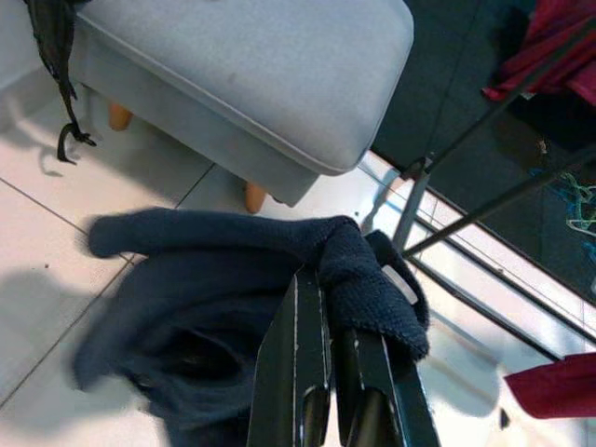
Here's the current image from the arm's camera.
which one is more distant pixel (31,212) or pixel (358,121)
pixel (31,212)

I want to know how far pixel (503,259) is from pixel (31,212).
117.5 cm

What's the z-distance of pixel (146,18) from the camera?
51.8 cm

Depth check: which is nearer the camera, pixel (503,259) or pixel (82,422)?
pixel (82,422)

What distance is pixel (153,27) from the camera at?
51.8 cm

